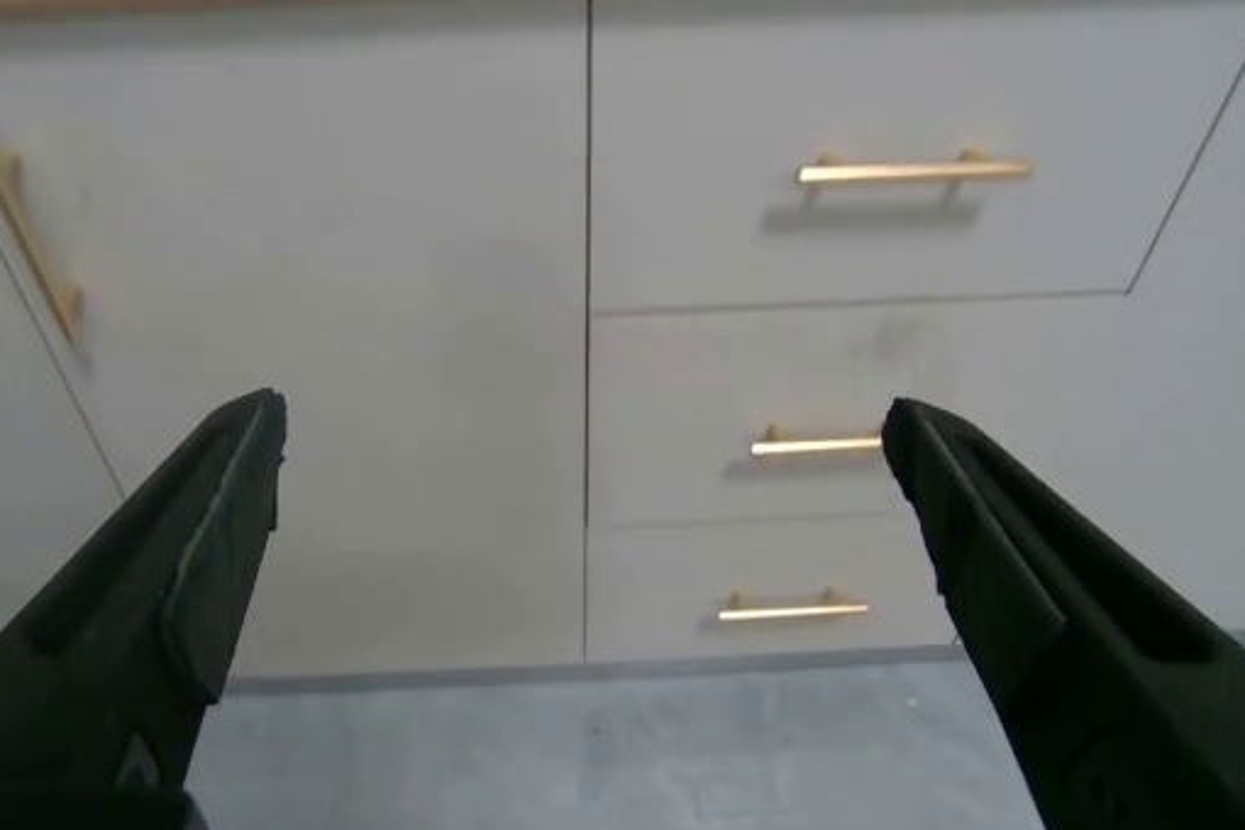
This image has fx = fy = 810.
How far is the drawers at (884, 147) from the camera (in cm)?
49.8
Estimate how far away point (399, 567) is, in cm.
72.1
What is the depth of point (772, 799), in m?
0.819
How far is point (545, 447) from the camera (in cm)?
63.0
